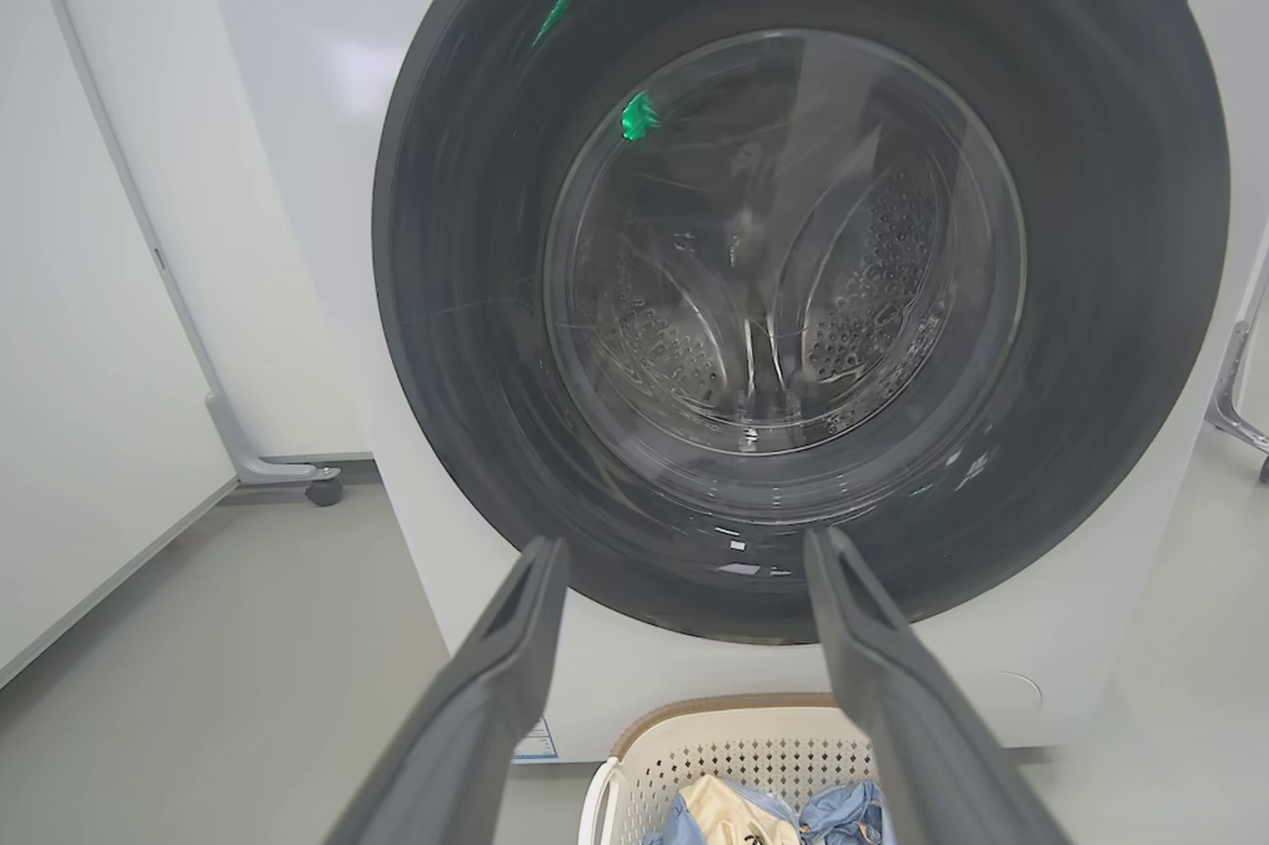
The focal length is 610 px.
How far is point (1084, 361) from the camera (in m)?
0.34
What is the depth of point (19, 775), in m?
0.58
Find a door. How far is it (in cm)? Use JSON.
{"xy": [1123, 251], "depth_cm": 31.4}
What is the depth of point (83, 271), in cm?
74.5
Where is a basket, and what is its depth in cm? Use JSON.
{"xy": [735, 738], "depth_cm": 48.7}
